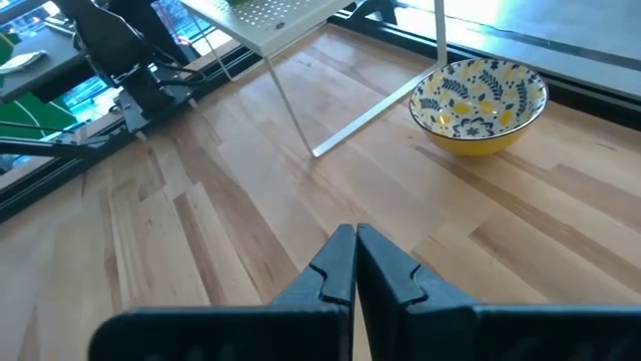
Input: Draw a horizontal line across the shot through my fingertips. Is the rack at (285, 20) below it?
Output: No.
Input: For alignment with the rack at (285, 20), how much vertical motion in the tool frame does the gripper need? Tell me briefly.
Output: 0.091m up in the tool frame.
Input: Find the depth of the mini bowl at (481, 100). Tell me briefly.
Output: About 0.351m from the camera.
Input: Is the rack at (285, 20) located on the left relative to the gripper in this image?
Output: yes
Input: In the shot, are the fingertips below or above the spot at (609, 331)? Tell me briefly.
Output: In the shot, the fingertips are above the spot at (609, 331).
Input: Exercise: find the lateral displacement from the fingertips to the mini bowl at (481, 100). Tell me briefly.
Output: 0.156m to the right or so.
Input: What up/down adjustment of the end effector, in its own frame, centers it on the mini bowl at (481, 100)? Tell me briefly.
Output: A correction of 0.014m up.
